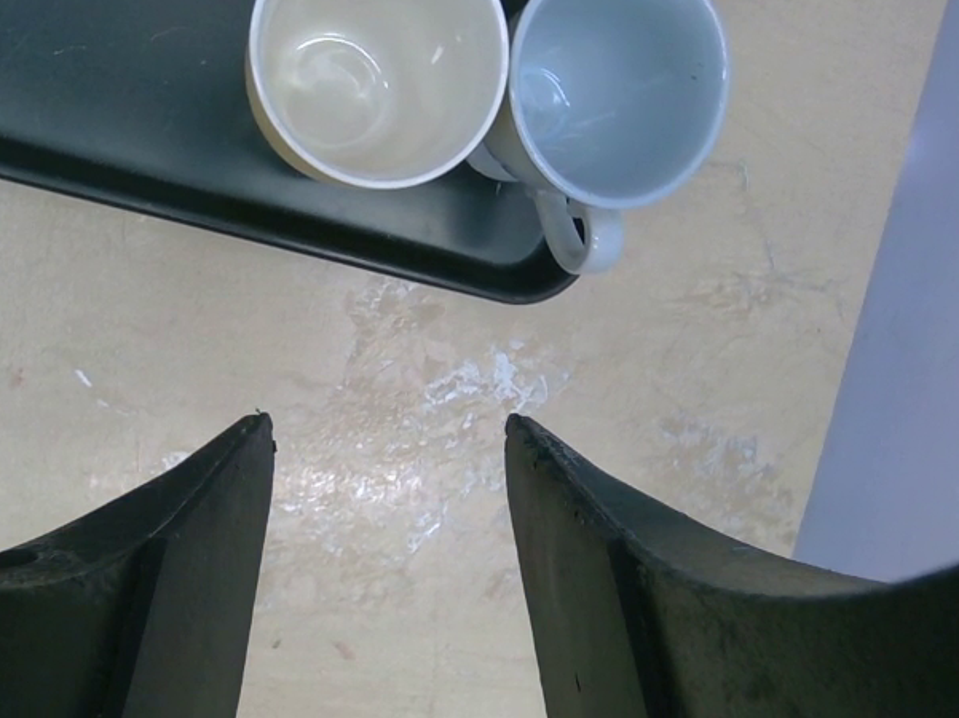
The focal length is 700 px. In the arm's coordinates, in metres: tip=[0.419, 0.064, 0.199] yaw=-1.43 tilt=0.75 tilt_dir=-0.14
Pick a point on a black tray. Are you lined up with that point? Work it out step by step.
Black tray: pixel (40, 69)
Where the gripper would land, going straight down: (287, 363)
Gap right in the picture ≈ -0.099 m
Gap up in the picture ≈ 0.122 m
Picture right, in the arm's axes = (cos(yaw), sin(yaw)) = (cos(-1.43), sin(-1.43)) = (0.140, -0.990)
Picture up, in the arm's axes = (-sin(yaw), cos(yaw)) = (0.990, 0.140)
Move = gap right × picture right + gap up × picture up = -0.099 × (0.140, -0.990) + 0.122 × (0.990, 0.140) = (0.107, 0.115) m
Target = tip + move = (0.419, 0.064) + (0.107, 0.115) = (0.526, 0.179) m
Length of the move = √(0.107² + 0.115²) = 0.157 m
Lined up (within 0.02 m)? 0.157 ≥ 0.02, so no
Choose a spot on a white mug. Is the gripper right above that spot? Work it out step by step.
White mug: pixel (378, 29)
Where the gripper would land, going straight down: (287, 363)
Gap right in the picture ≈ 0.033 m
Gap up in the picture ≈ 0.140 m
Picture right, in the arm's axes = (cos(yaw), sin(yaw)) = (cos(-1.43), sin(-1.43)) = (0.140, -0.990)
Picture up, in the arm's axes = (-sin(yaw), cos(yaw)) = (0.990, 0.140)
Move = gap right × picture right + gap up × picture up = 0.033 × (0.140, -0.990) + 0.140 × (0.990, 0.140) = (0.143, -0.013) m
Target = tip + move = (0.419, 0.064) + (0.143, -0.013) = (0.562, 0.051) m
Length of the move = √(0.143² + (-0.013)²) = 0.144 m
Lined up (within 0.02 m)? 0.144 ≥ 0.02, so no
